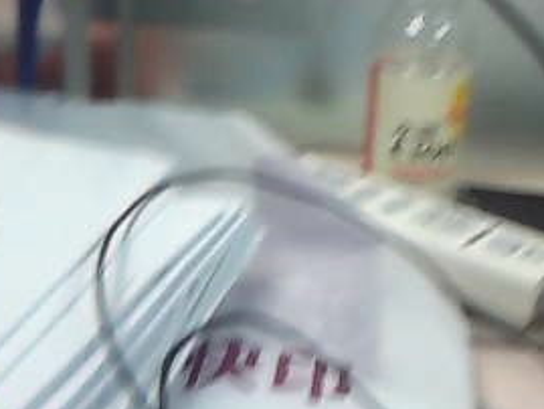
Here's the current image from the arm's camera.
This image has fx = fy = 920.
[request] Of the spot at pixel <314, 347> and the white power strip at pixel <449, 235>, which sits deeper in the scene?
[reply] the white power strip at pixel <449, 235>
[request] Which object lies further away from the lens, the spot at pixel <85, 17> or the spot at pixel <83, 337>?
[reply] the spot at pixel <85, 17>
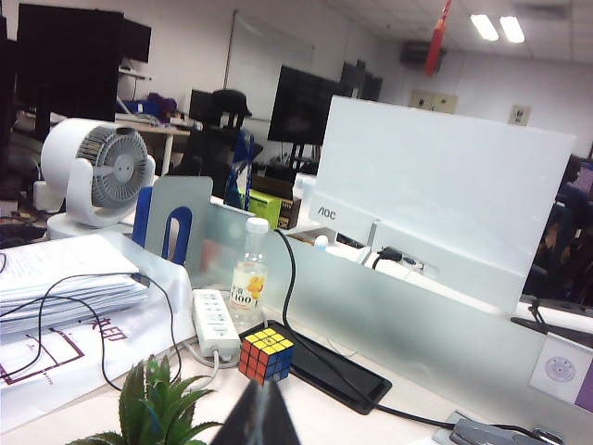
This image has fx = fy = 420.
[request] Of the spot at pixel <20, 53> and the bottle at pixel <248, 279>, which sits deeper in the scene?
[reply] the spot at pixel <20, 53>
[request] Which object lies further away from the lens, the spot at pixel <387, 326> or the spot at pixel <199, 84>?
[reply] the spot at pixel <199, 84>
